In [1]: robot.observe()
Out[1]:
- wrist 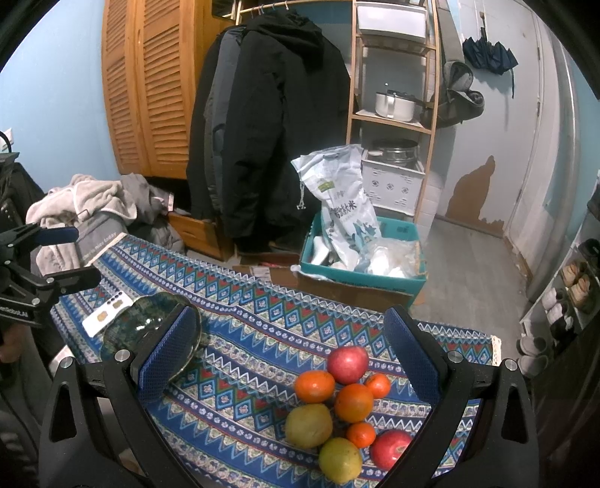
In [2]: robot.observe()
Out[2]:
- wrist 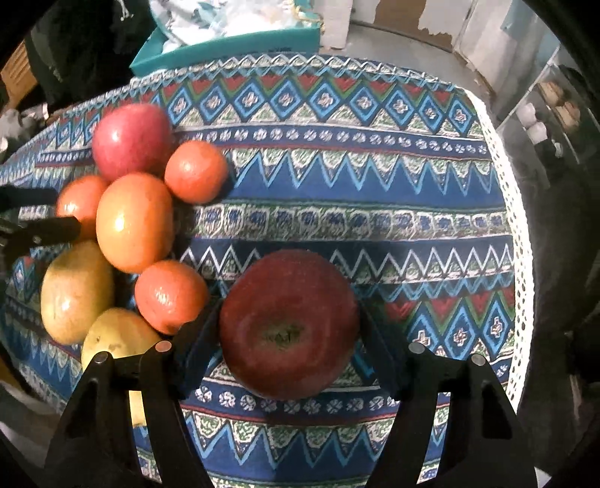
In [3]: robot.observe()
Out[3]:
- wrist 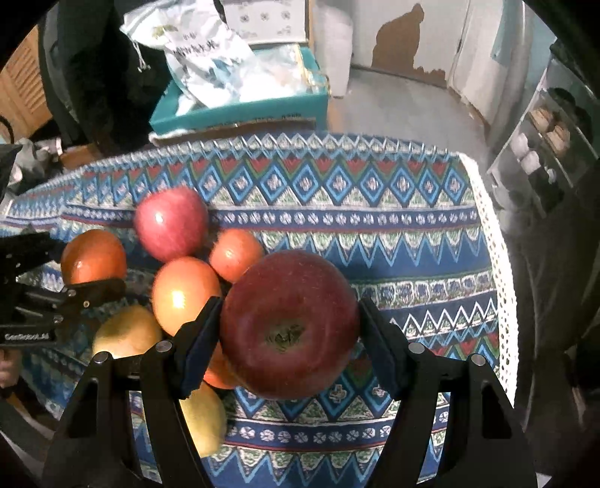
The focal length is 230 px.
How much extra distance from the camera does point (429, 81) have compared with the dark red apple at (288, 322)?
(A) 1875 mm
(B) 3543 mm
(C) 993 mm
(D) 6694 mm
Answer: (C)
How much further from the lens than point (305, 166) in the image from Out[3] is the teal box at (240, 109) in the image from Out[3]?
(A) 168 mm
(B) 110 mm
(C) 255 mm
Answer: (B)
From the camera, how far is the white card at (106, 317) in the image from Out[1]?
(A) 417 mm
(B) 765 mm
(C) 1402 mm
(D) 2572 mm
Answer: (A)
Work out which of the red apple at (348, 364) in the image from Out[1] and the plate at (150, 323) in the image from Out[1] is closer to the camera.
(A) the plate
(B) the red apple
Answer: (B)
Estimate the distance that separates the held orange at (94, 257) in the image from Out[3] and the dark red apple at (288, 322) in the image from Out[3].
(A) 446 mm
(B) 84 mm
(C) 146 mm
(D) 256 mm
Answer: (C)
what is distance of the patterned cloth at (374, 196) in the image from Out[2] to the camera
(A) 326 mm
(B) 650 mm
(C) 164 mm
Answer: (C)
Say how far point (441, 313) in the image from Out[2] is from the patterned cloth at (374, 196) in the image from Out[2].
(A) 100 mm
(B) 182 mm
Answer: (A)
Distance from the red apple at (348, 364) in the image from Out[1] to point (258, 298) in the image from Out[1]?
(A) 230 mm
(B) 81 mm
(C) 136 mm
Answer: (A)
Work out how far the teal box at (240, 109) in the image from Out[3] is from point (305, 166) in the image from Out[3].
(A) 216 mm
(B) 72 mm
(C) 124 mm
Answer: (A)
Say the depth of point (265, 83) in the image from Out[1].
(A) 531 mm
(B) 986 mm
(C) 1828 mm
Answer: (A)
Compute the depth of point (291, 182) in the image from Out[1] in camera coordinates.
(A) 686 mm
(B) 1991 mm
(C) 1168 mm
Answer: (A)
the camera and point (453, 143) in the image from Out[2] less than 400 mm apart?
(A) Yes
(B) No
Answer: (A)
